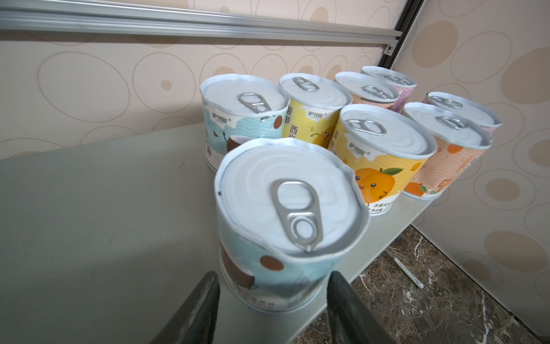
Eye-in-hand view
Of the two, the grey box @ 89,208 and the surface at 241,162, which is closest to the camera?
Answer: The surface at 241,162
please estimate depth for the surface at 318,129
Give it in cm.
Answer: 18.1 cm
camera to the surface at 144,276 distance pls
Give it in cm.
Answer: 11.1 cm
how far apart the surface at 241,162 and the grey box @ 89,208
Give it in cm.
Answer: 12.1 cm
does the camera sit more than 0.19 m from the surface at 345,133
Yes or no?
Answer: No
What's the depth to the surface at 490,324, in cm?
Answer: 45.8 cm
